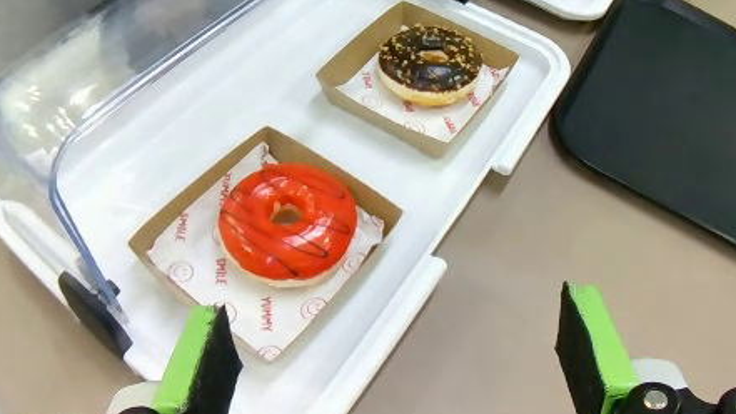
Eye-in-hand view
(1) Suppose the image is mirrored top-to-bottom; is the red-iced donut located at x=289, y=217 then positioned higher in it than the chocolate donut located at x=426, y=64?
Solution: yes
(2) Which way, left or right, should the robot turn its wrist to bring the black tray located at x=680, y=106 to the middle of the picture?
Solution: right
(3) If the wrist camera were rolled a full turn about its viewing axis before the shot, which side of the chocolate donut located at x=426, y=64 would the red-iced donut located at x=289, y=217 appear on, left or right?
Solution: left
(4) If this picture were rotated 180 degrees, would the red-iced donut located at x=289, y=217 end up to the right or left of the chocolate donut located at x=426, y=64?
Solution: right
